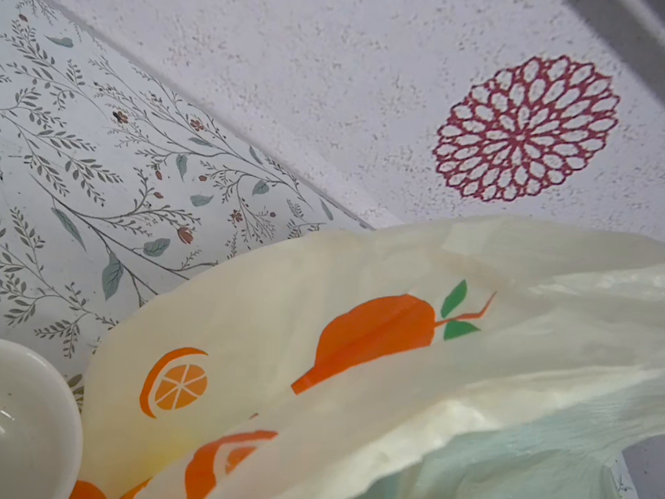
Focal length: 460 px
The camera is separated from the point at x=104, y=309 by 11.8 in.
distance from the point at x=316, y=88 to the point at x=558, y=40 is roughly 8.8 in
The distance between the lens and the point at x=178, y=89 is 19.4 in.
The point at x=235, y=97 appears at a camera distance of 21.2 in.
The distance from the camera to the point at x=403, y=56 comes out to 20.8 in.
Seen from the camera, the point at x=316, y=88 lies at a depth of 21.3 in.
